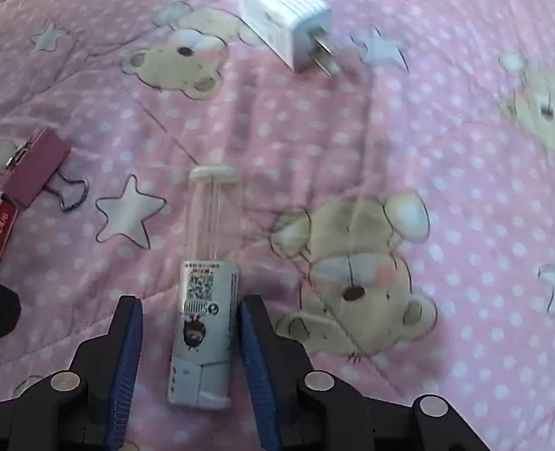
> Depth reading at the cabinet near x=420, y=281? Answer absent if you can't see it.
absent
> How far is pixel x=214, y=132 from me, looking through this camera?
14.8 centimetres.
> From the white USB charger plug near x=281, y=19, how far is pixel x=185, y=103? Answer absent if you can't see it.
5.3 centimetres.
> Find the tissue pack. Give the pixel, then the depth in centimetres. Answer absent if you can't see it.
absent
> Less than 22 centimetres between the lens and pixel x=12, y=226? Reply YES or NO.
YES.
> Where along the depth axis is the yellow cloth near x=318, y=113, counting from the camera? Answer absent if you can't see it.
absent
